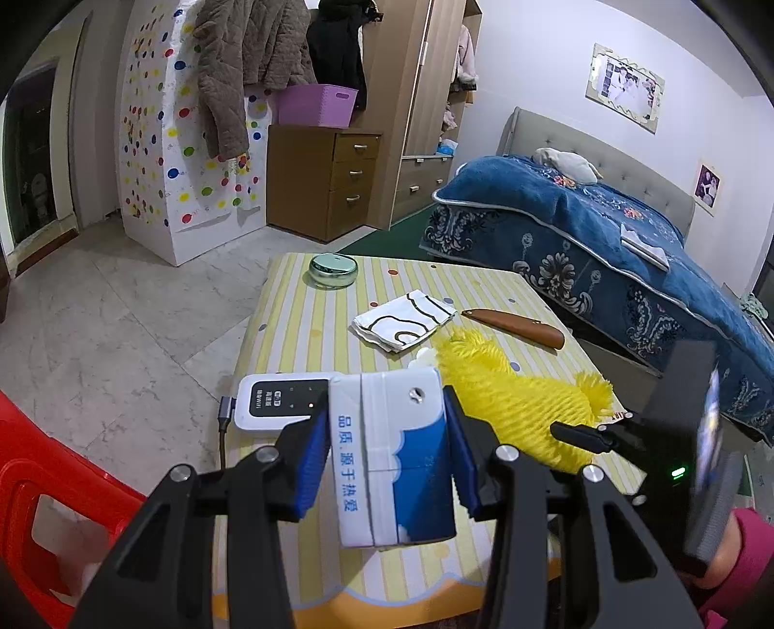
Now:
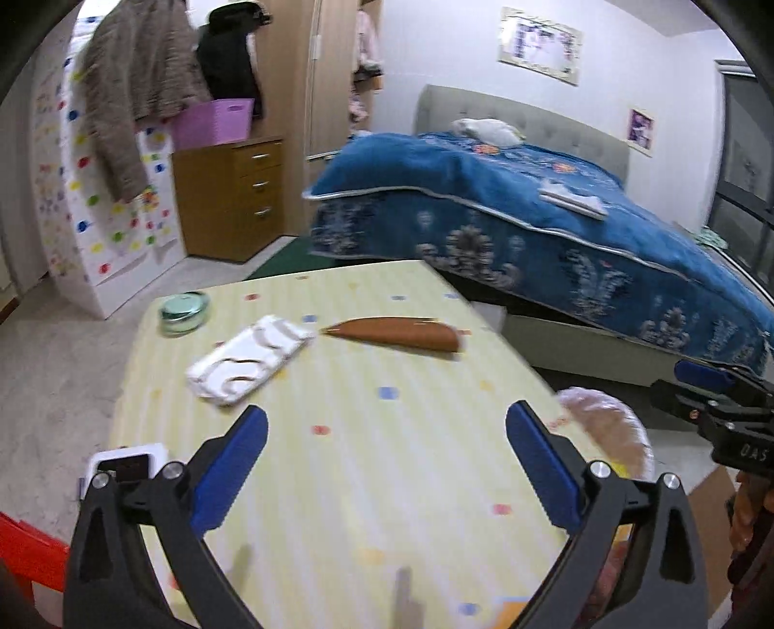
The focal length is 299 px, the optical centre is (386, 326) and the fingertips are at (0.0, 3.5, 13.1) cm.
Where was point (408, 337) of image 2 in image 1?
[529, 330]
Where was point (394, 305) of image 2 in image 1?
[510, 305]
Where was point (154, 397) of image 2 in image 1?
[311, 336]
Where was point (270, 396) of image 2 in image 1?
[426, 351]
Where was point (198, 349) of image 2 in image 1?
[353, 304]
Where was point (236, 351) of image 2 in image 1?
[397, 312]
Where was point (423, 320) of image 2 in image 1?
[536, 321]
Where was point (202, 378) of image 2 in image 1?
[370, 327]
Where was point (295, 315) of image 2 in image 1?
[435, 295]
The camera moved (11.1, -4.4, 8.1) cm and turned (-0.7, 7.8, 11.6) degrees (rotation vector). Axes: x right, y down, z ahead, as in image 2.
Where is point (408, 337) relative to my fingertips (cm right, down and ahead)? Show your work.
In image 1: (529, 330)
Lens distortion: too large to triangulate
Depth by eye: about 31.6 cm
Right of the camera = (x - centre x) * depth / focal length = (408 - 386) * 31.6 / 299 = 2.3 cm
Down from the camera = (y - centre y) * depth / focal length = (337 - 326) * 31.6 / 299 = 1.2 cm
From the fingertips = (right, down, depth) - fingertips = (2.3, 1.2, 31.6) - (0.0, 3.5, 13.1) = (2.3, -2.3, 18.5) cm
Is that point where the fingertips would close? no
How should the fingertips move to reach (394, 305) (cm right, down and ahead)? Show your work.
In image 1: (510, 305)
Lens distortion: too large to triangulate
Depth by eye: about 38.2 cm
Right of the camera = (x - centre x) * depth / focal length = (394 - 386) * 38.2 / 299 = 1.0 cm
Down from the camera = (y - centre y) * depth / focal length = (305 - 326) * 38.2 / 299 = -2.7 cm
From the fingertips = (right, down, depth) - fingertips = (1.0, -2.7, 38.2) - (0.0, 3.5, 13.1) = (1.0, -6.2, 25.1) cm
Is that point where the fingertips would close? no
